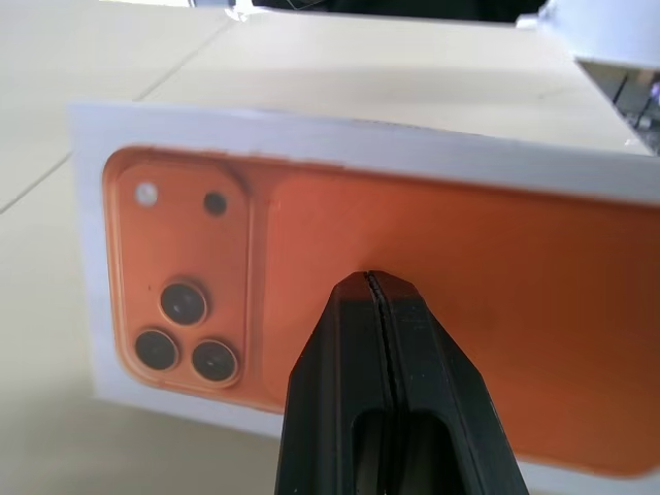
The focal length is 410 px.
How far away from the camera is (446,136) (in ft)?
0.300

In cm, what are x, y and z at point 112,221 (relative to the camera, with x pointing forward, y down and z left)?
(10.9, -0.8, 5.9)

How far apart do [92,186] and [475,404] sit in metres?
0.106

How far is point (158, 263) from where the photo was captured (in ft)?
0.363

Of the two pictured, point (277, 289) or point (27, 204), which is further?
point (27, 204)

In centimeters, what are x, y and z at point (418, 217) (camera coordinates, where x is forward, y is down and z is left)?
(9.6, -0.8, -2.1)

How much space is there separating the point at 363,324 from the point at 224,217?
5.1 cm

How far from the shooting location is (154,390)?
125 millimetres

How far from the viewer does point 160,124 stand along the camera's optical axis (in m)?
0.105

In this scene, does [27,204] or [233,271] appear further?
[27,204]

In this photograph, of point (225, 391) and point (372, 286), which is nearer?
point (372, 286)

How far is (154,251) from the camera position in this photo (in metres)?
0.110

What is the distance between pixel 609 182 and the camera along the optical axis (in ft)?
0.281

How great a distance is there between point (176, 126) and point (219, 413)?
8.5cm

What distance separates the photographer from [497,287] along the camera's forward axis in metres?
0.096

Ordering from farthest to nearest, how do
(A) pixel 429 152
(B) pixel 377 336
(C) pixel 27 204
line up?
(C) pixel 27 204, (A) pixel 429 152, (B) pixel 377 336

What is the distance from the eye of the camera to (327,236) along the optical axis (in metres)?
0.101

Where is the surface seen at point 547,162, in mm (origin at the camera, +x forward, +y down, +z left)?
(89, -19, -48)

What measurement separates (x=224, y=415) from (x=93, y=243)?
64 mm

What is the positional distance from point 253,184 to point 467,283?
0.188 ft

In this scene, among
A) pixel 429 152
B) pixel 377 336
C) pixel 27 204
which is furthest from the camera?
pixel 27 204

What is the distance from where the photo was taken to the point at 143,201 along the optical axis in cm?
10.6

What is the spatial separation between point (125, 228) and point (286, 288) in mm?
47
